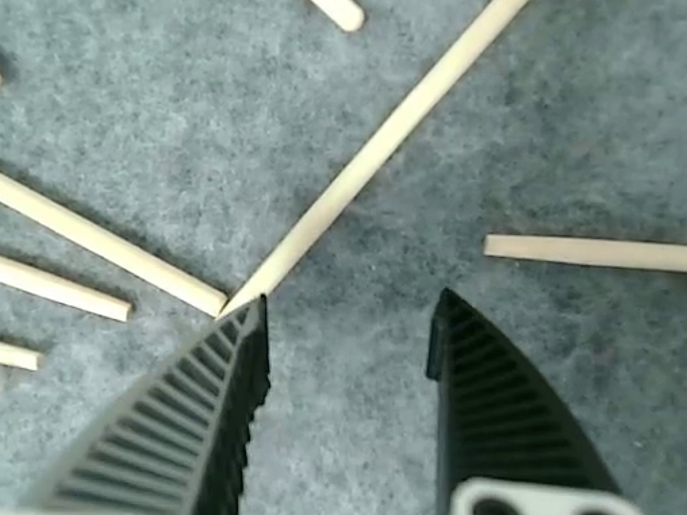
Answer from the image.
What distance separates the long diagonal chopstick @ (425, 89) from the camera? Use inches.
5.2
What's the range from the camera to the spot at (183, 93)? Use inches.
5.4
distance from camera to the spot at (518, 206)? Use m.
0.137
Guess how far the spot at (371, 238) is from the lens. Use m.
0.140
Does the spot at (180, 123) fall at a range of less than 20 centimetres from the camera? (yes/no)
Yes.
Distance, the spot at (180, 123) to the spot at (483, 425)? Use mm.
92
